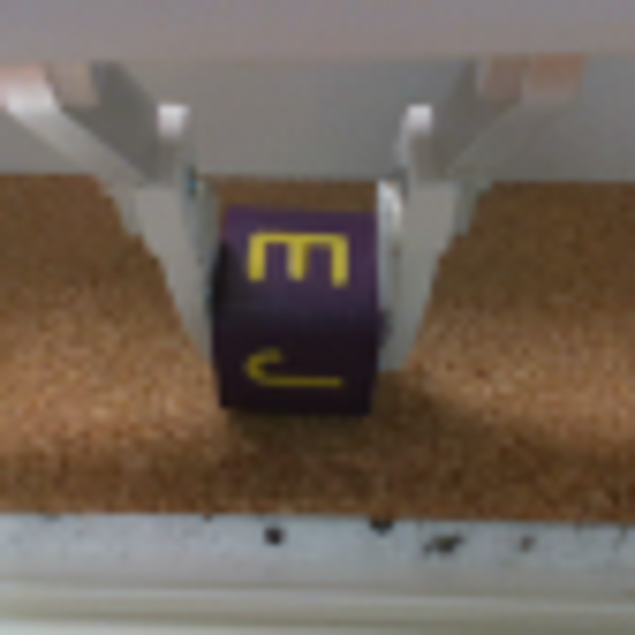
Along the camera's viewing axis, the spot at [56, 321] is 247 millimetres out.
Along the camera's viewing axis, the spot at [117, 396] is 203 millimetres out.
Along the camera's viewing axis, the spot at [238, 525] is 163 millimetres out.
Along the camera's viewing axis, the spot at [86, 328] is 243 millimetres out.
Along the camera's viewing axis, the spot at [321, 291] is 174 millimetres out.
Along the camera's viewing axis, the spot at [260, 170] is 438 millimetres out.
